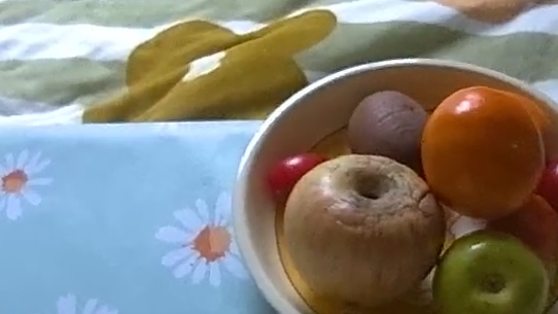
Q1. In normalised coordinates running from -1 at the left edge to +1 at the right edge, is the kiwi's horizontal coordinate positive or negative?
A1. positive

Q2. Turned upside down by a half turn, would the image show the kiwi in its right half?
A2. no

